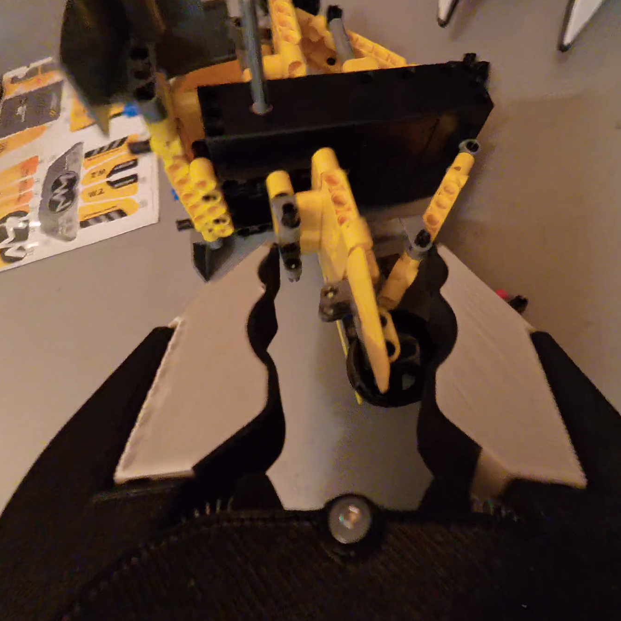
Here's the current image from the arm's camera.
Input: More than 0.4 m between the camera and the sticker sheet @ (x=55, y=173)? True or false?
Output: False.
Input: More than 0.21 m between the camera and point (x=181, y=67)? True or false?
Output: False.
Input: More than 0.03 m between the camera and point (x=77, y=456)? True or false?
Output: True.
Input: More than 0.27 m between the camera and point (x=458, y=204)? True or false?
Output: False.
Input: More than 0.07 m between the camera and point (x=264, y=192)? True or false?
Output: True.
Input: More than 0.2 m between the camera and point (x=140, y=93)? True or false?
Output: False.
